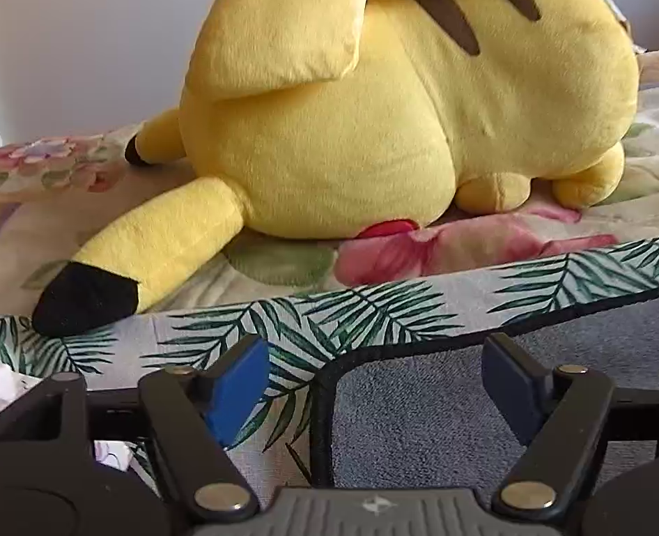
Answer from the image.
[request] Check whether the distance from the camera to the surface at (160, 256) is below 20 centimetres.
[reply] No.
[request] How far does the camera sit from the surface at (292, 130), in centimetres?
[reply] 32.6 centimetres.
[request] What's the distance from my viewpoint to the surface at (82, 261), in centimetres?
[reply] 30.0 centimetres.
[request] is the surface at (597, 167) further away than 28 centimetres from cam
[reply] Yes.
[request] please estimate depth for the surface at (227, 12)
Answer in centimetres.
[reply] 29.9 centimetres.
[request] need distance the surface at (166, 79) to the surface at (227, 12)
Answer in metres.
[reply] 1.124 metres.
